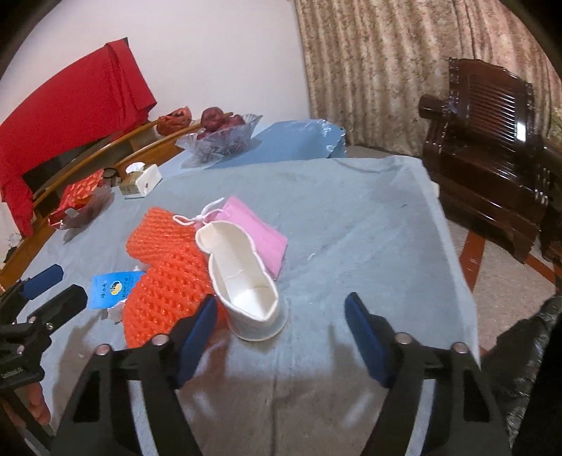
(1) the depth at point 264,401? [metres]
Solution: 0.115 m
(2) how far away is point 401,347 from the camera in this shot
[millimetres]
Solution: 64 mm
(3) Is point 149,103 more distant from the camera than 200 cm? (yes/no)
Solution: No
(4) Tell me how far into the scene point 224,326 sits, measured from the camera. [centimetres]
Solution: 16.7 cm
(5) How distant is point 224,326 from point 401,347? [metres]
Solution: 0.142 m
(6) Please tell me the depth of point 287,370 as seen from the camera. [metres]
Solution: 0.132 m
